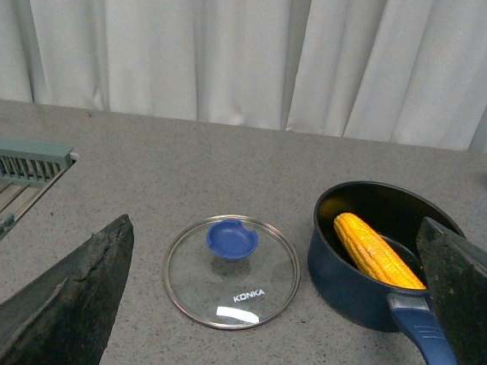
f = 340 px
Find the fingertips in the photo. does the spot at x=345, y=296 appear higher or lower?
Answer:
lower
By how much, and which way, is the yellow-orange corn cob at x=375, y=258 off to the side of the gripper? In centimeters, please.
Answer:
right: 13.8 centimeters
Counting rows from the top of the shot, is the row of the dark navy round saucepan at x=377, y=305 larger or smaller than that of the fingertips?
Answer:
larger
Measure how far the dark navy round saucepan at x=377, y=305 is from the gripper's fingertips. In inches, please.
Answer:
11.7 inches
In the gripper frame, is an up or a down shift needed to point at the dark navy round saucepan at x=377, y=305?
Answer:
down
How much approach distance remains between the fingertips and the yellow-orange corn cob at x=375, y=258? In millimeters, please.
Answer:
192 millimeters
